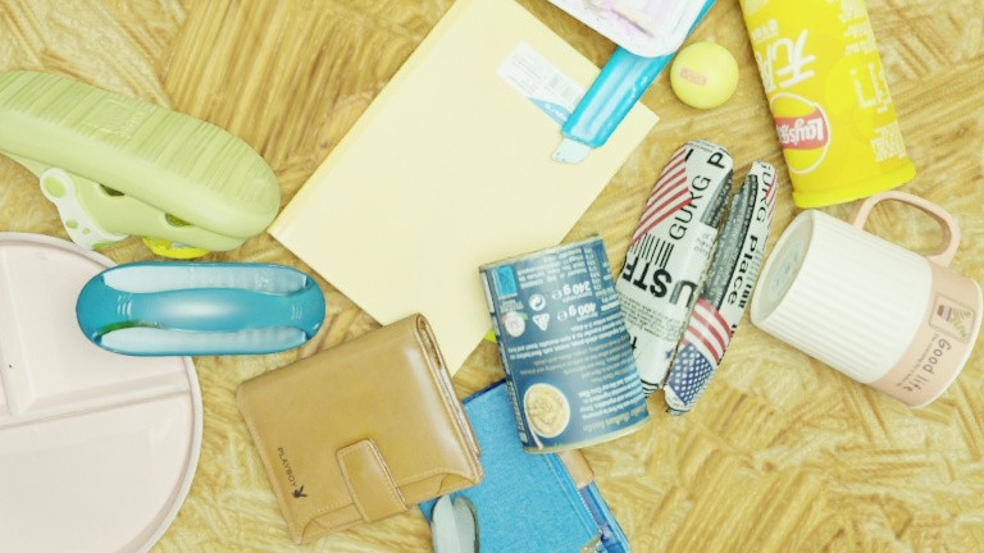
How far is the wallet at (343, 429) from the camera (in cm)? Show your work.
Endpoints: (264, 472), (457, 396)
Physical size ≈ 12.4 cm
Size in the image = √((457 − 264)² + (472 − 396)²) = 207 px
Focal length ≈ 1180 px
Depth = focal length × physical size / size in the image = 1180 × 12.4 / 207 = 70.7 cm
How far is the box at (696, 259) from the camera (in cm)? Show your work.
Endpoints: (766, 162), (668, 410)
Physical size ≈ 16.2 cm
Size in the image = √((766 − 668)² + (410 − 162)²) = 267 px
Depth = focal length × physical size / size in the image = 1180 × 16.2 / 267 = 71.6 cm
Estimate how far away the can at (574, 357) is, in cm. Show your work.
Endpoints: (537, 252), (590, 445)
Physical size ≈ 11.5 cm
Size in the image = √((590 − 537)² + (445 − 252)²) = 200 px
Depth = focal length × physical size / size in the image = 1180 × 11.5 / 200 = 67.8 cm
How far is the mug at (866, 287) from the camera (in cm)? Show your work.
Endpoints: (776, 241), (976, 341)
Physical size ≈ 13.2 cm
Size in the image = √((976 − 776)² + (341 − 241)²) = 224 px
Depth = focal length × physical size / size in the image = 1180 × 13.2 / 224 = 69.5 cm
